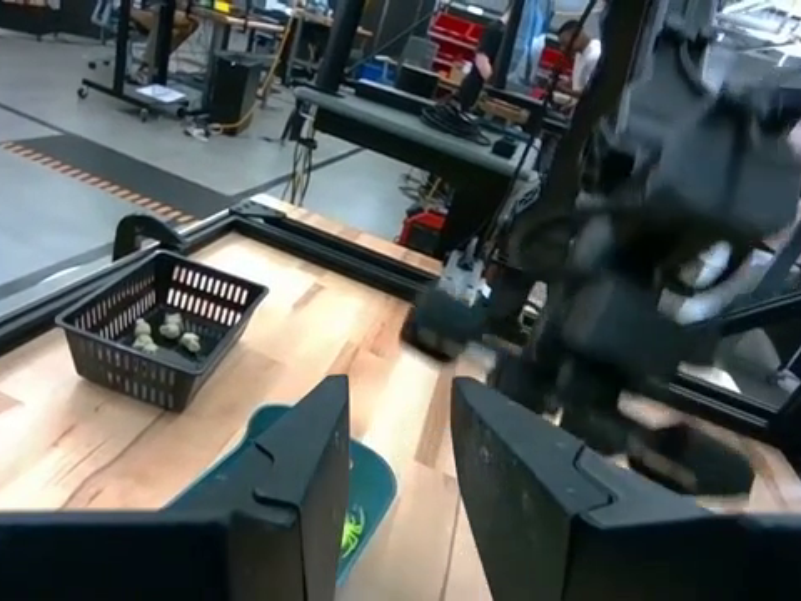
(1) Tell me: is the teal bin seen at (372, 481) closer to or farther from the camera than the black basket seen at (169, 286)?
Solution: closer
(2) The teal bin seen at (372, 481) doesn't move. Which way, right or left, does the black basket seen at (169, 286) need to travel in the image to reach it?
Solution: right
(3) Answer down or up: on screen, which way is the black basket seen at (169, 286) from the teal bin seen at (372, 481)?
Solution: up
